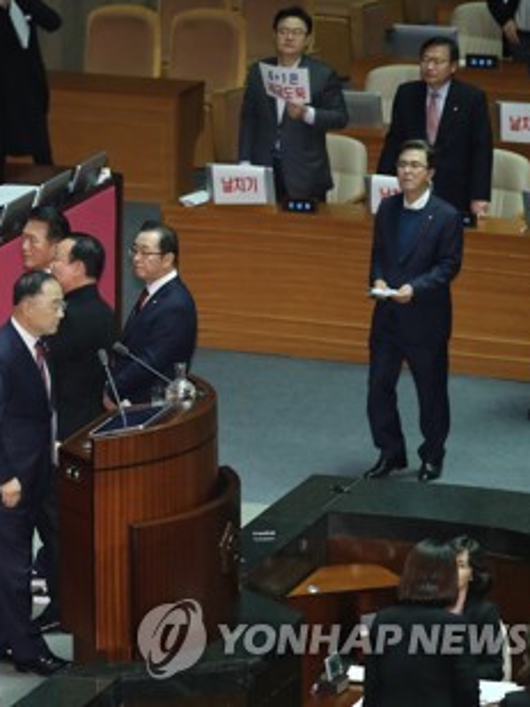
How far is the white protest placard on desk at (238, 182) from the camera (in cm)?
2332.0
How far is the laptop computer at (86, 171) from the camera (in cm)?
2111.8
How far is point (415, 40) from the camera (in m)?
28.300
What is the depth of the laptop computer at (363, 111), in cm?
2584.7
